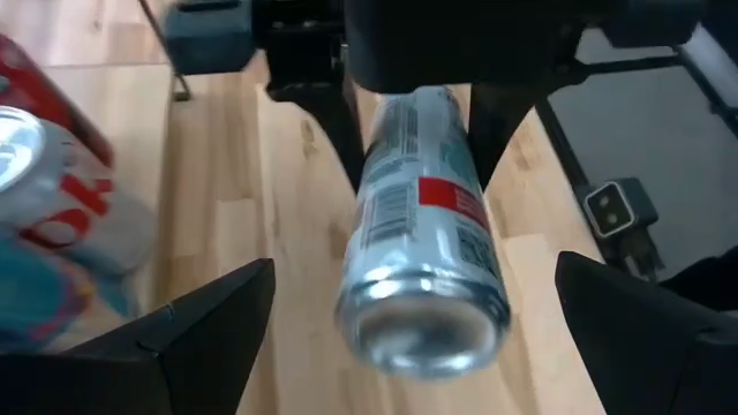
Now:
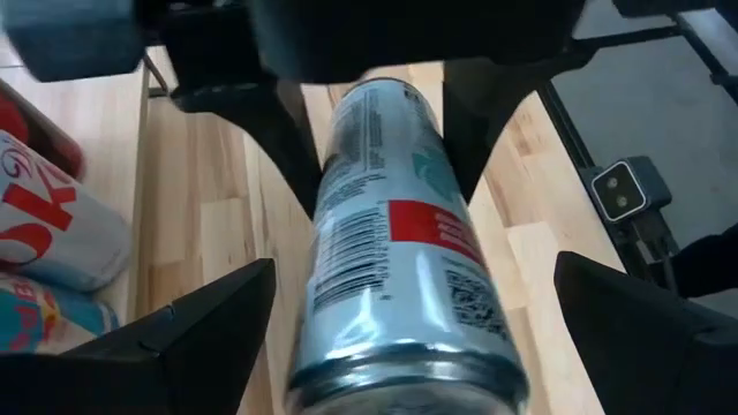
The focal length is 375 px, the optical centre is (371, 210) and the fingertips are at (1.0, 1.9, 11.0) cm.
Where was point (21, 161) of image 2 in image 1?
[75, 153]
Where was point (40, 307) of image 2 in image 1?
[76, 286]
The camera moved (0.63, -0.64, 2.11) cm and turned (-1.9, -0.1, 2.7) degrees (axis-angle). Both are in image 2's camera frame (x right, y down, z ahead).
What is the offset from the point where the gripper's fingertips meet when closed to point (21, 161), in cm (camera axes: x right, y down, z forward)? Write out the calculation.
In image 1: (75, 153)
Lens distortion: small
Corrected for the turn = (75, 153) rotated by (1.9, 0.1, -2.7) degrees = (72, 154)
Parallax in x = 72 - 21 = 51 px
Pixels from centre = 72 - 371 = -299 px
Depth = (focal length * move right - pixels from centre * move ahead) / parallax = (375 * 0.63 - (-299) * 2.11) / 51 = (236.25 - (-630.89)) / 51 = 867.14 / 51 = 17.0 cm
Right of the camera: about -16.1 cm
Down from the camera: about -2.2 cm
From the fingertips = (right, down, depth) - fingertips = (-16.1, -2.2, 17.0) - (1.0, 1.9, 11.0) = (-17.1, -4.1, 6.0) cm
Between the fingers? no
